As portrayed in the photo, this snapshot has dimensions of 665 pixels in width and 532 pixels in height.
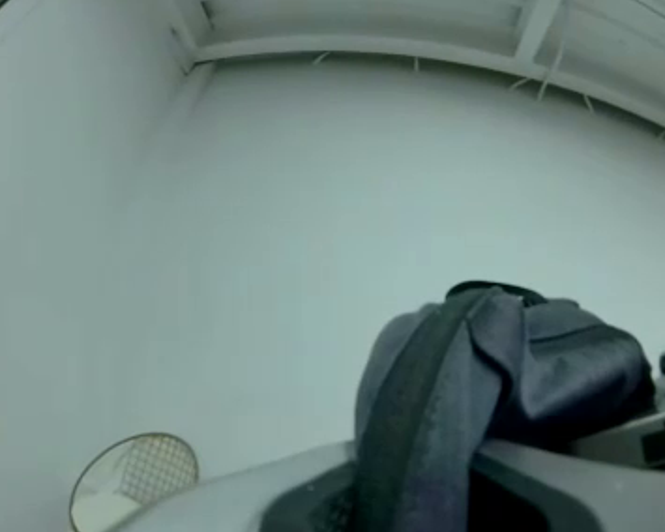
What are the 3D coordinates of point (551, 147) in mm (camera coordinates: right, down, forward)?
(1189, -719, 1240)

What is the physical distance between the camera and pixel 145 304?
1.297m

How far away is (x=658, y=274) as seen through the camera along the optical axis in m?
0.903

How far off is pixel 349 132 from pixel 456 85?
0.751m

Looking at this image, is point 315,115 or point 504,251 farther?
point 315,115

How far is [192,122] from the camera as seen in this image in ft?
5.460

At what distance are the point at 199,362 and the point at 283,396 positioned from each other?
40.3cm

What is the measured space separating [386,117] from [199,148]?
1.052 m

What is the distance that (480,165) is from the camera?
126.4 cm

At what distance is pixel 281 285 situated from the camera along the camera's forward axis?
4.005ft

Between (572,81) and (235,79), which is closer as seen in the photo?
(572,81)

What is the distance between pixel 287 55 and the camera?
5.774ft

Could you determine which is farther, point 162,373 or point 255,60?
point 255,60

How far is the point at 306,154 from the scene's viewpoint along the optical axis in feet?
4.692

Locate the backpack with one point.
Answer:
(428, 472)

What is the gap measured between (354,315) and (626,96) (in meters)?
2.234

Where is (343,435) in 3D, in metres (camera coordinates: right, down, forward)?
(0.019, 0.641, 0.974)

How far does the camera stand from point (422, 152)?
52.57 inches
